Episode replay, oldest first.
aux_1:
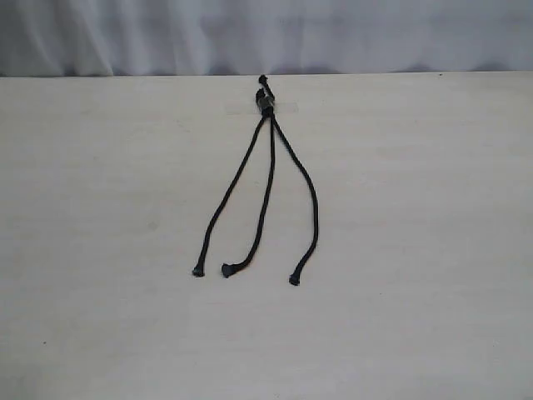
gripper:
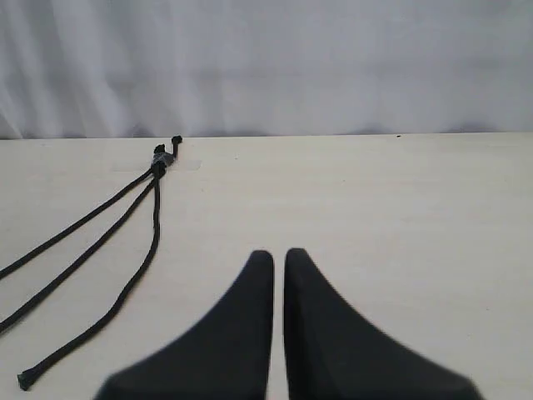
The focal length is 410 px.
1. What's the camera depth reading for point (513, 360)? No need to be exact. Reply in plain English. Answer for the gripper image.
It's about 32 cm away.
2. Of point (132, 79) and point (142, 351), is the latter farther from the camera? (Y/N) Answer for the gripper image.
N.
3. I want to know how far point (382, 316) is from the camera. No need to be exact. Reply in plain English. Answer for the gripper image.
36 cm or so.
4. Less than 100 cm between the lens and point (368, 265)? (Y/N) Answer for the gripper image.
Y.
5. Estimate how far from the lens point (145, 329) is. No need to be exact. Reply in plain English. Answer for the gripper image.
Point (145, 329) sits about 37 cm away.
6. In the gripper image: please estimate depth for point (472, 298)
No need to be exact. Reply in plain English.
38 cm from the camera.
